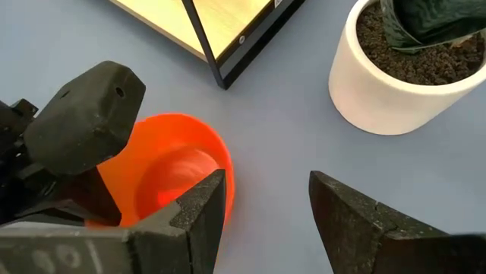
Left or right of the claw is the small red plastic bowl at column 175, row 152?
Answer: left
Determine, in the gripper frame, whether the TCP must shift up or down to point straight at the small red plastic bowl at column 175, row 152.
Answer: down
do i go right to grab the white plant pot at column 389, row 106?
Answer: yes
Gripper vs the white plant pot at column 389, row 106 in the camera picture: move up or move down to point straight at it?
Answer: up
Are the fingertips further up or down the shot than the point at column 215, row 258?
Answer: up
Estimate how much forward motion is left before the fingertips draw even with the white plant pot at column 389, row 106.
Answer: roughly 3.1 inches
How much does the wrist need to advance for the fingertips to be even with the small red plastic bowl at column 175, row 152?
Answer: roughly 4.2 inches
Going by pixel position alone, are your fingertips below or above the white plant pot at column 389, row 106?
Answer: below
